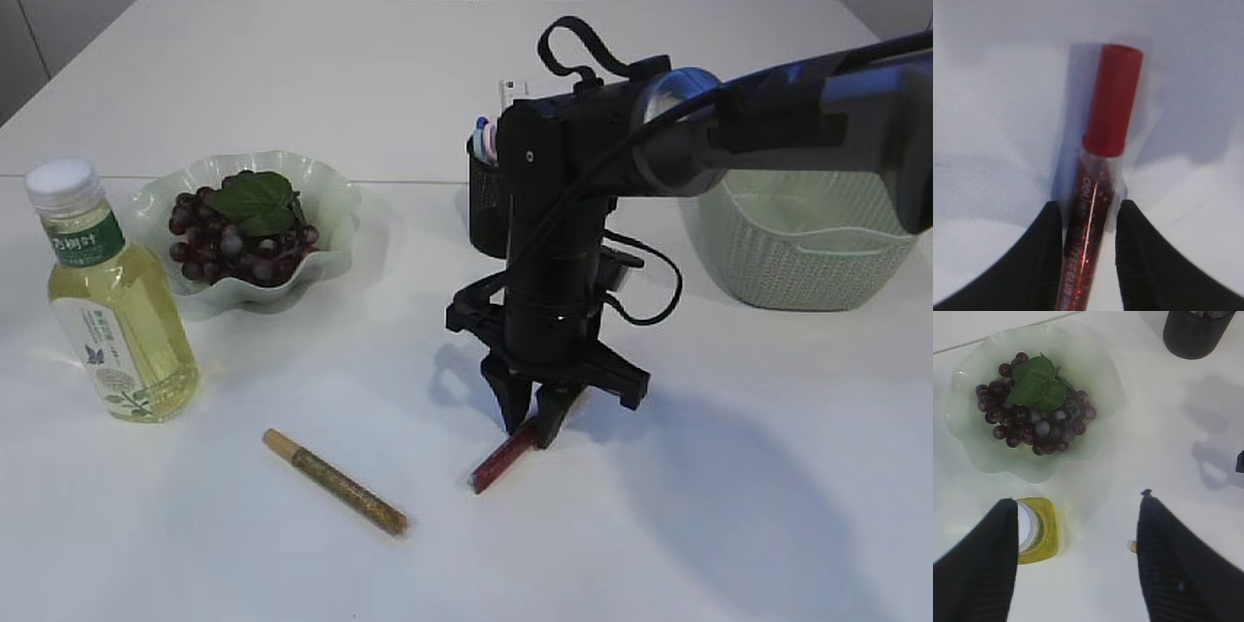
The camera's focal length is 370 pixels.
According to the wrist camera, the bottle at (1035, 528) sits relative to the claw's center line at 11.0 centimetres down.
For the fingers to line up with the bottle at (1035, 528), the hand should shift 3.1 centimetres to the left.
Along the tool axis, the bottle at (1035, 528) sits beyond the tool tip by 14.8 centimetres.
